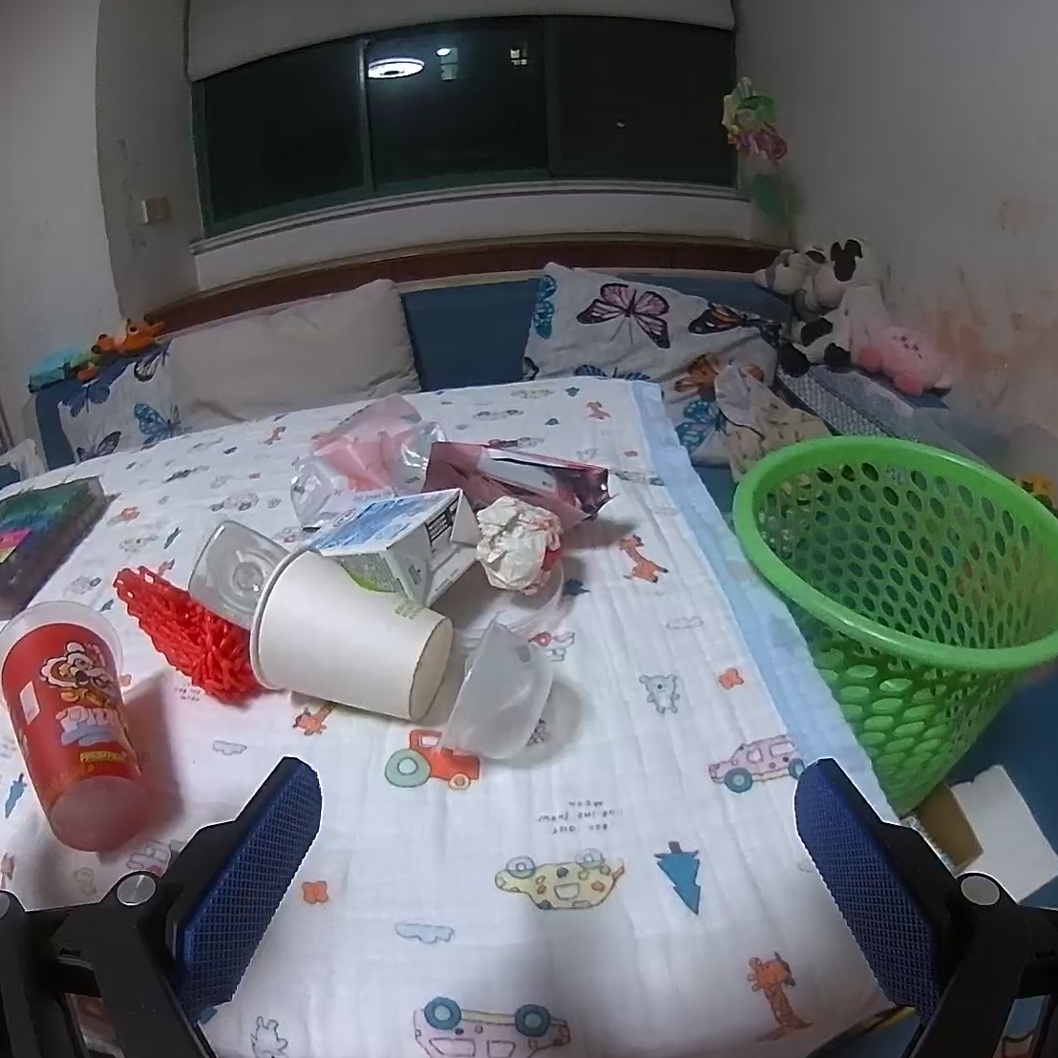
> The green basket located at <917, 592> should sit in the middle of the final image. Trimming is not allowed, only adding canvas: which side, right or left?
right
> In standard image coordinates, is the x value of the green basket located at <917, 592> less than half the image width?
no
